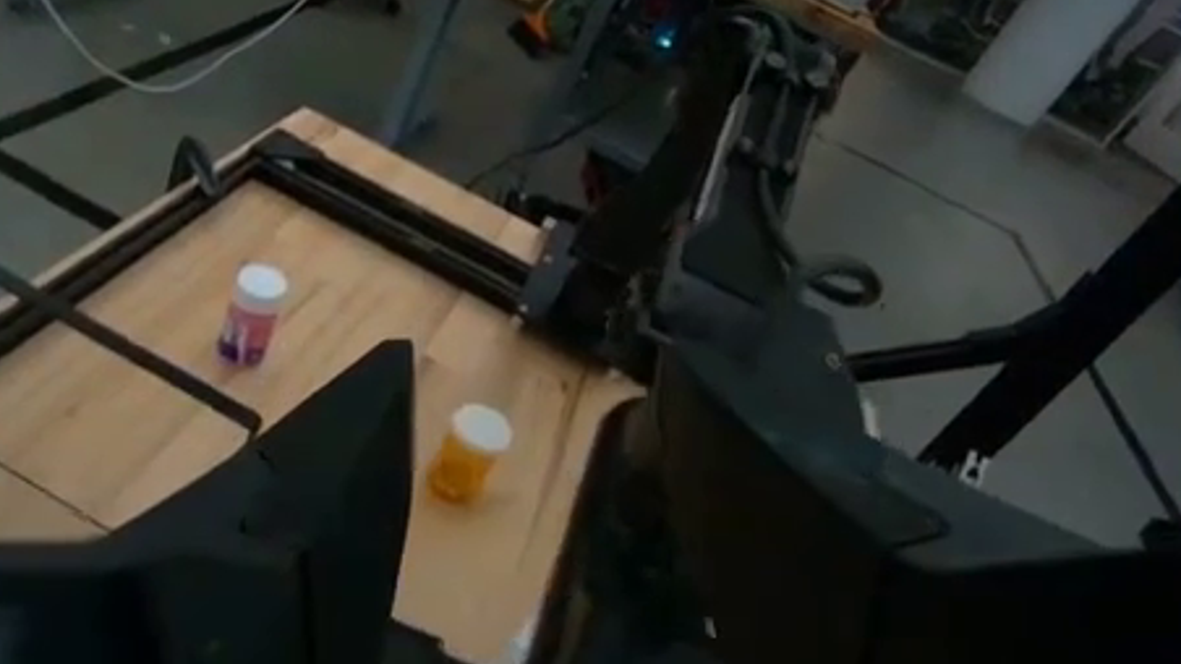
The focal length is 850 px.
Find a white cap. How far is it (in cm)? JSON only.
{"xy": [482, 430], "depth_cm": 61.4}
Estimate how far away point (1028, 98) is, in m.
5.08
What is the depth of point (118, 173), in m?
2.17
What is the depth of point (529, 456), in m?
0.71
